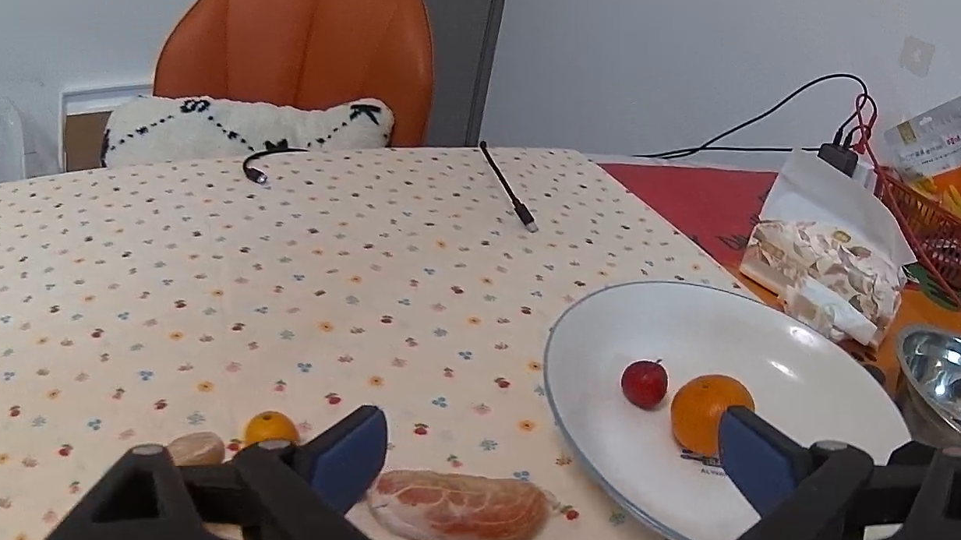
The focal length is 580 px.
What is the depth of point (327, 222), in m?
0.408
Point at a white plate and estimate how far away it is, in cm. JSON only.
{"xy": [796, 372], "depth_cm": 32.9}
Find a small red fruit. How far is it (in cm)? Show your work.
Location: (644, 383)
Endpoints: (634, 404), (655, 361)
Span in pixels = sqrt((655 - 634)^2 + (404 - 361)^2) = 48 px
Actual span ≈ 2.5 cm
Depth = focal length * actual span / span in pixels = 580 * 2.5 / 48 = 30.2 cm
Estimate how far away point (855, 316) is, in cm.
39.4
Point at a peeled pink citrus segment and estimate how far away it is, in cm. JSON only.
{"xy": [459, 508], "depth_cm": 20.2}
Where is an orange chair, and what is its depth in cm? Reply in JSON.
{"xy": [305, 51], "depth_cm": 83.6}
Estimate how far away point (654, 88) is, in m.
1.212
